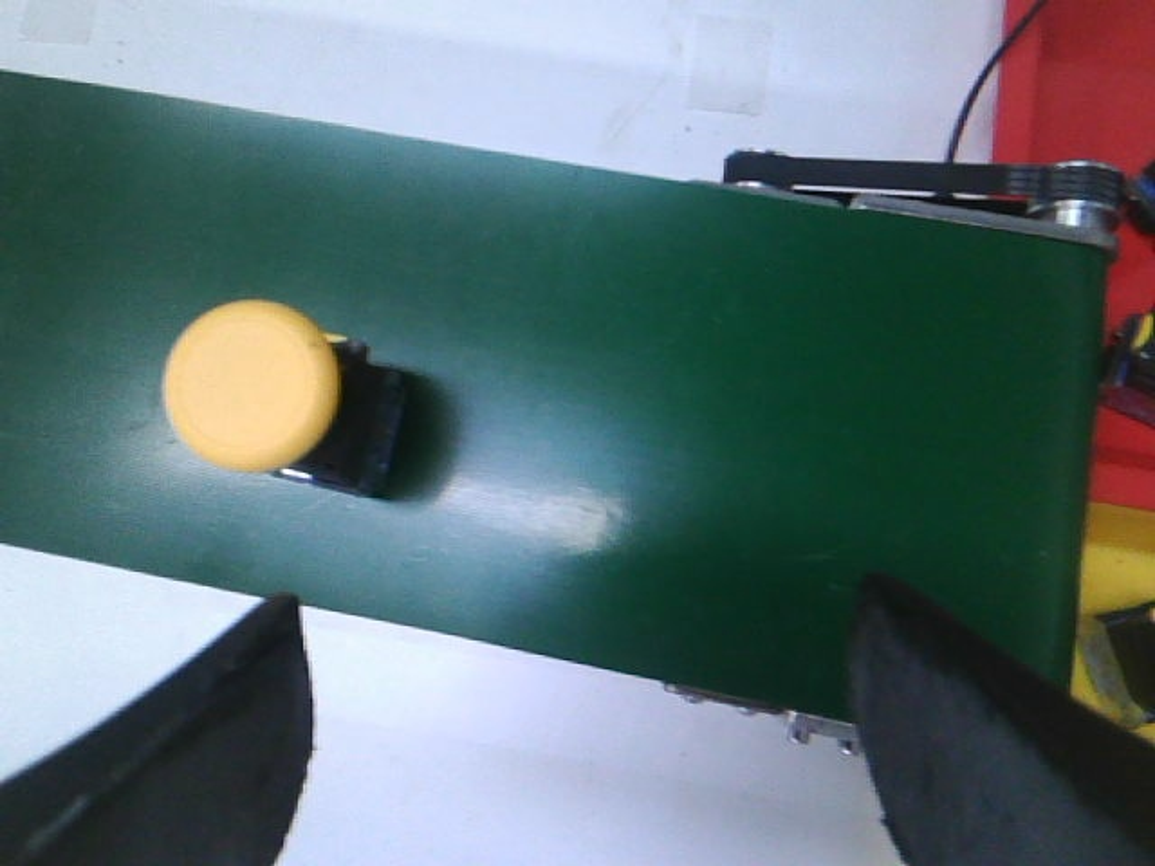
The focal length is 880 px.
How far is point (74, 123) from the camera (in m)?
0.286
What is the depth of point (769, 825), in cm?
30.7
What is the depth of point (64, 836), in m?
0.065
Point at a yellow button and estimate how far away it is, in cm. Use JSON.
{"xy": [249, 374], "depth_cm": 19.2}
